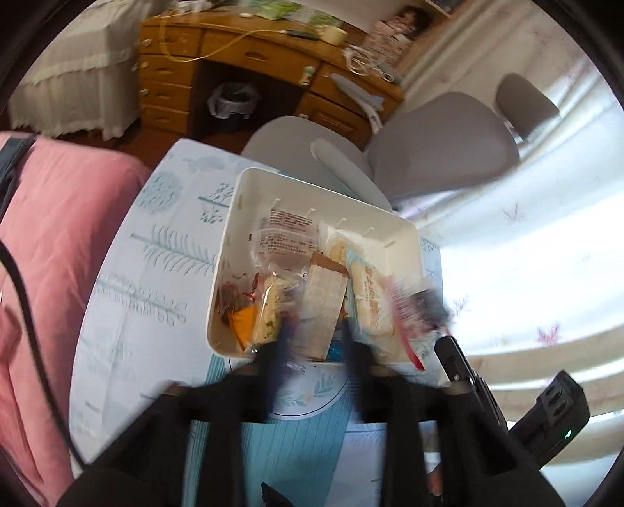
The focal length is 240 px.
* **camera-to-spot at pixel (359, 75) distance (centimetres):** 66.1
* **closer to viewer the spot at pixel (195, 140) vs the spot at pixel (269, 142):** spot at pixel (269, 142)
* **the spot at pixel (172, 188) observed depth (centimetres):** 33.5
